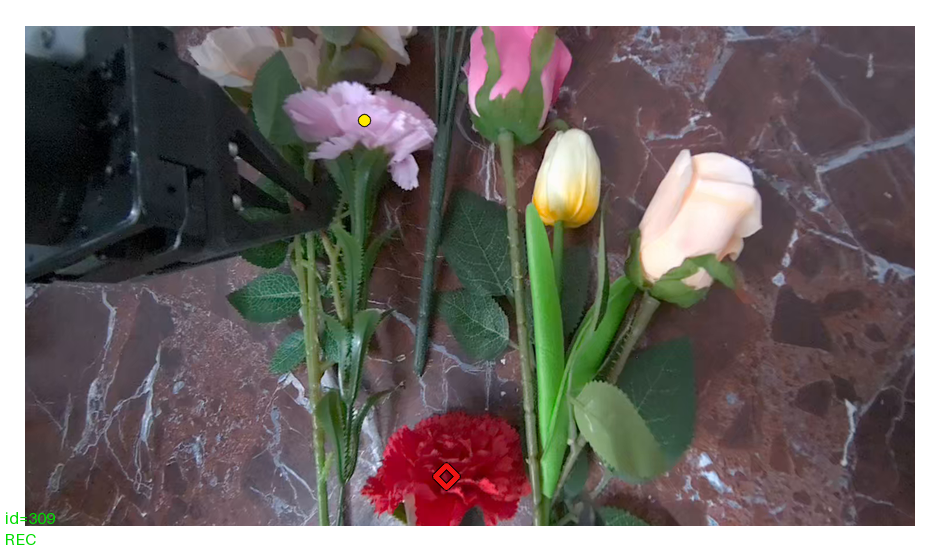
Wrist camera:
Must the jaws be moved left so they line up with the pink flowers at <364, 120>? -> Yes.
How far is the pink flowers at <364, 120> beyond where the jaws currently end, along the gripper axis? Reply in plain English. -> The forward offset of the pink flowers at <364, 120> from the gripper's fingertips along the gripper's pointing direction is 13 centimeters.
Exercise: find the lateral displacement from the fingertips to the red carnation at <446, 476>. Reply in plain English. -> To be in line with the red carnation at <446, 476>, the fingertips should slide 3 centimeters left.
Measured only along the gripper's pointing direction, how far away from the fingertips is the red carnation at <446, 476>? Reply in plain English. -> Projected onto the approach axis, the distance from the fingertips to the red carnation at <446, 476> comes to 5 centimeters.
